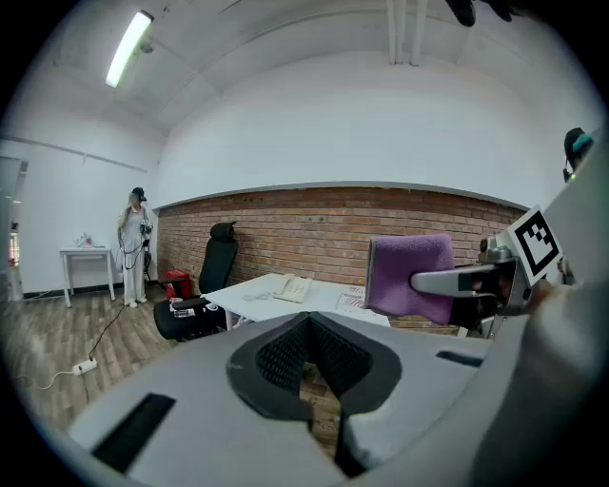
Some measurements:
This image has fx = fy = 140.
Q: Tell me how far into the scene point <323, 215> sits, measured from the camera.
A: Around 1.031 meters
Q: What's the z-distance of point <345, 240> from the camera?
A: Around 0.979 meters
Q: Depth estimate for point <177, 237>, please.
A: Around 1.661 meters
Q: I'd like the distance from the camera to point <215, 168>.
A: Around 1.217 meters
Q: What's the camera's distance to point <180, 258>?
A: Around 1.628 meters
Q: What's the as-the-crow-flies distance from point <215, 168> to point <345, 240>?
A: Around 1.413 meters
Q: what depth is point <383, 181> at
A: Around 0.773 meters
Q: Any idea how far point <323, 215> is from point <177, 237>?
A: Around 2.071 meters
